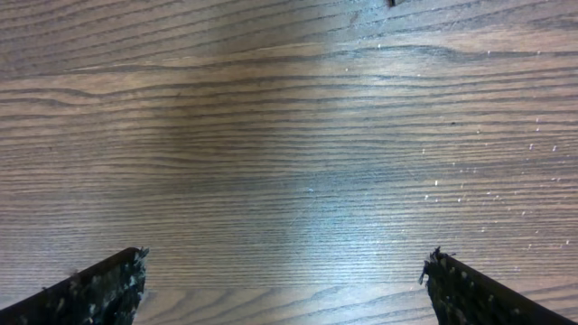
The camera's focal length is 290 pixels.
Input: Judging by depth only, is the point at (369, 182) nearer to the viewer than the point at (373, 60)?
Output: No.
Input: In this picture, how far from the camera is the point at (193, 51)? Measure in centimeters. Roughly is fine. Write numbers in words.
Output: Fifteen centimetres.
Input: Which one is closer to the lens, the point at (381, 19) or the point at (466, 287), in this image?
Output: The point at (466, 287).
